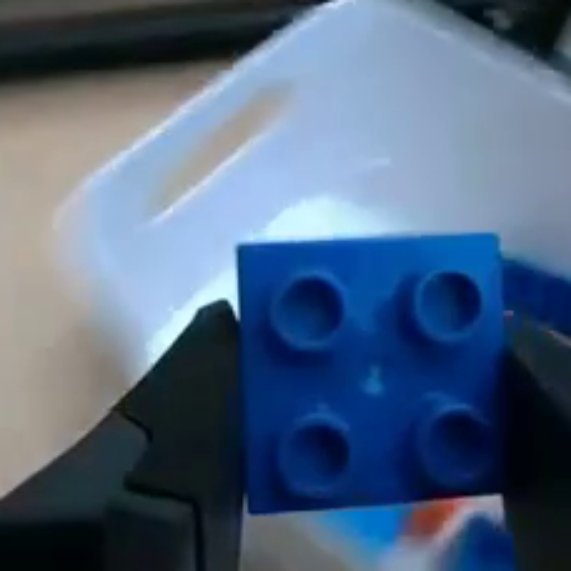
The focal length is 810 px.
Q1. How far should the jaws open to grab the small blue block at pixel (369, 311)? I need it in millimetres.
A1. 28 millimetres

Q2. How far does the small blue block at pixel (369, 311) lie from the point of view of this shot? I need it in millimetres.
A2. 87 millimetres

